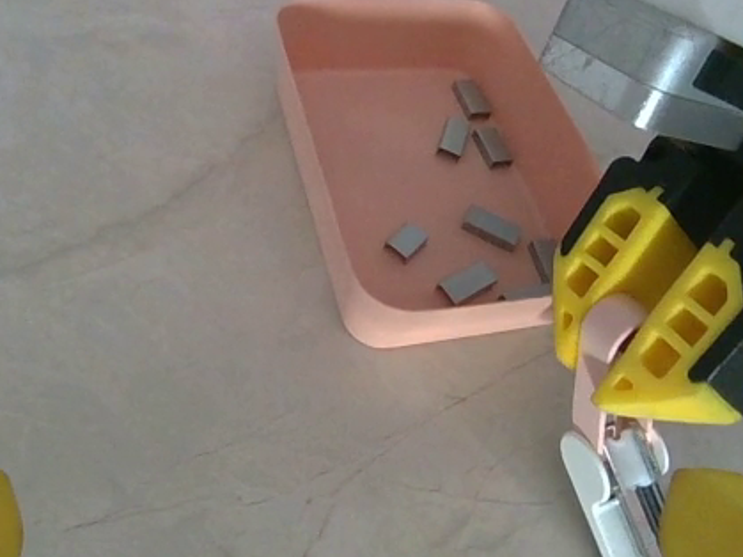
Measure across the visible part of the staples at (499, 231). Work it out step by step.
Physical span ≈ 2.8 cm
Edge pixels: (465, 214), (519, 241)
Span in the image = √((519 - 465)² + (241 - 214)²) = 60 px
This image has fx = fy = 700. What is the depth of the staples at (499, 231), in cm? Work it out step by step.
Depth = focal length · physical span / span in the image = 700 · 2.8 / 60 = 32.7 cm
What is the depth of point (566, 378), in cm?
30.1
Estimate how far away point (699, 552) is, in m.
0.085
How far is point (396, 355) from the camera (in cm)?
29.0
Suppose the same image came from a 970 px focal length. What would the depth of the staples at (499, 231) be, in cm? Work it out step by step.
Depth = focal length · physical span / span in the image = 970 · 2.8 / 60 = 45.3 cm
